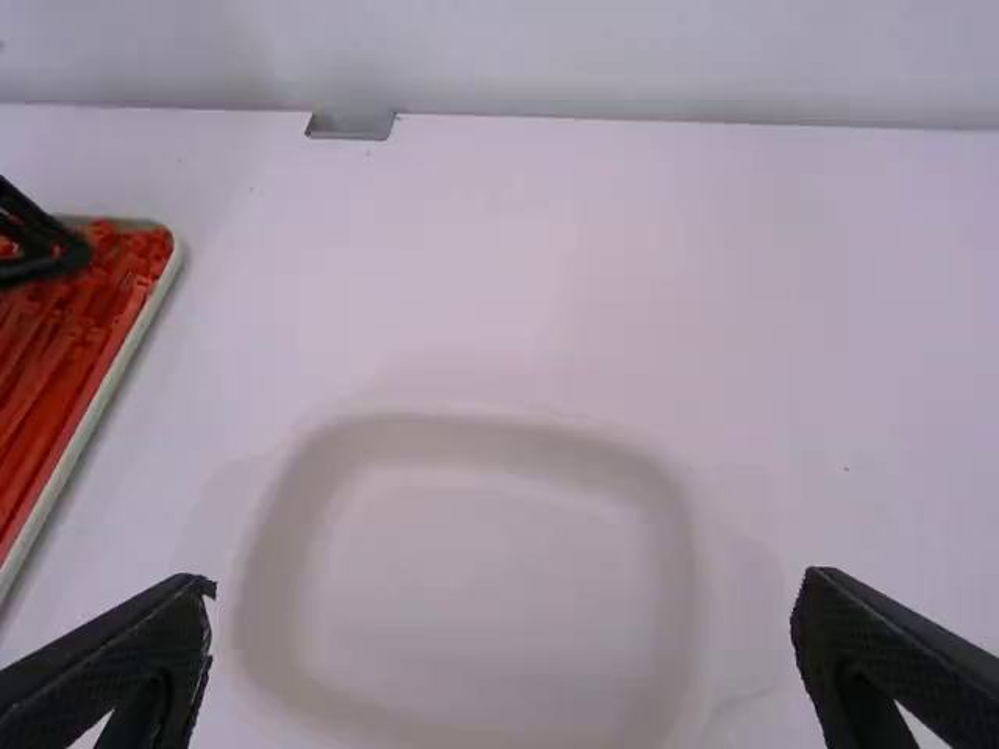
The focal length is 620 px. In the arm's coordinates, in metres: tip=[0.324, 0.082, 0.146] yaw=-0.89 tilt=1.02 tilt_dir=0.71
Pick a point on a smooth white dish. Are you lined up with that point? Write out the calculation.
Smooth white dish: pixel (469, 426)
Spot straight below the gripper: (533, 705)
Offset right in the image ≈ -0.026 m
Offset up in the image ≈ 0.114 m
Image right, in the arm's axes = (cos(yaw), sin(yaw)) = (cos(-0.89), sin(-0.89)) = (0.629, -0.777)
Image up, in the arm's axes = (-sin(yaw), cos(yaw)) = (0.777, 0.629)
Move = offset right × image right + offset up × image up = -0.026 × (0.629, -0.777) + 0.114 × (0.777, 0.629) = (0.072, 0.092) m
Target = tip + move = (0.324, 0.082) + (0.072, 0.092) = (0.396, 0.174) m
Distance to move = √(0.072² + 0.092²) = 0.117 m
Lined up (within 0.02 m)? 0.117 ≥ 0.02, so no
